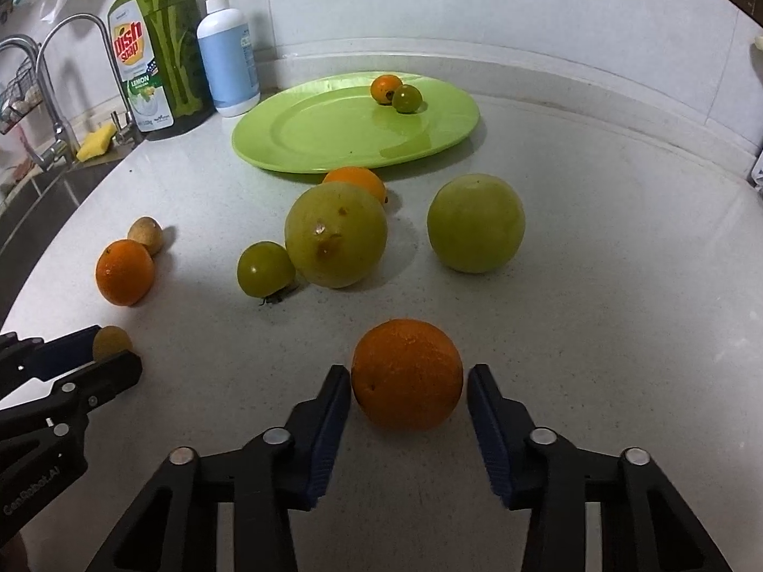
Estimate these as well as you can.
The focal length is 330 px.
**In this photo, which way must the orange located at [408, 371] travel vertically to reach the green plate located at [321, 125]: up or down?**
up

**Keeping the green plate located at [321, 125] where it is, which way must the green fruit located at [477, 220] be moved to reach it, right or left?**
left

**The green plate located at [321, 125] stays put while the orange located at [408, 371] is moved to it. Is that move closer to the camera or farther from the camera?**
farther

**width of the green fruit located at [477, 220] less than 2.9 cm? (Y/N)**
N

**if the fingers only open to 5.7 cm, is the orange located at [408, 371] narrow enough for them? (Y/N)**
Y

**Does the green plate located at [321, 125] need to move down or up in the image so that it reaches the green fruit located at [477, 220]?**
down

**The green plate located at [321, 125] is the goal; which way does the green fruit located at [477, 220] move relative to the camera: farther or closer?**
farther

